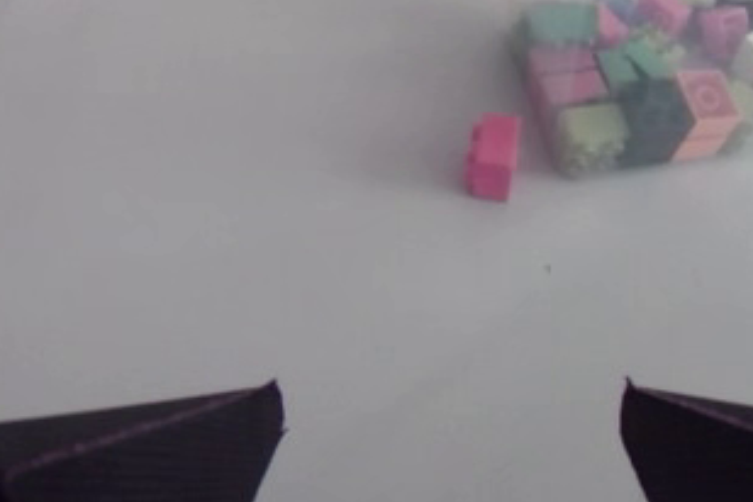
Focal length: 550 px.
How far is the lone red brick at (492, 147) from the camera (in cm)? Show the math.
Actual span ≈ 4.3 cm
Opposite edges: (484, 197), (498, 113)
Apparent span = √((498 − 484)² + (197 − 113)²) = 85 px
Distance = focal length × actual span / apparent span = 550 × 4.3 / 85 = 27.8 cm
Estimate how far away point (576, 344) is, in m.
0.251
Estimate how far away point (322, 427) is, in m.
0.232
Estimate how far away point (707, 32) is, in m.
0.191
